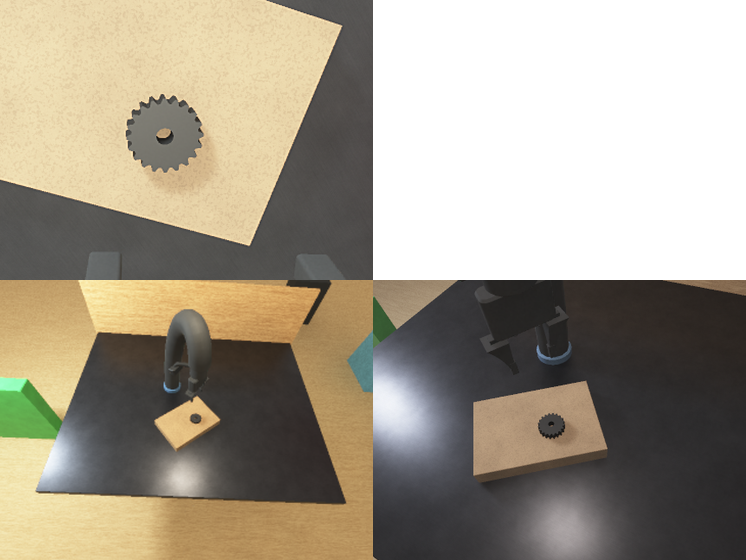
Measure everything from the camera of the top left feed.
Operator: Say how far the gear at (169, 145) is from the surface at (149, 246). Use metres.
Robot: 0.122 m
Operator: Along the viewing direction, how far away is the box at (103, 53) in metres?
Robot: 0.268 m
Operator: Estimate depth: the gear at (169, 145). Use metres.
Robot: 0.283 m
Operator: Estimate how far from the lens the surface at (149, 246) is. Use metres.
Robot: 0.364 m
